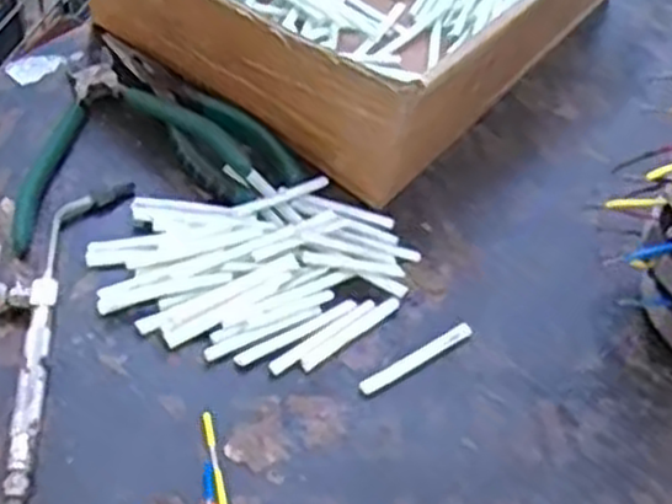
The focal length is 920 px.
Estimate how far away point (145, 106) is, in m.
0.488
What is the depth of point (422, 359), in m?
0.436
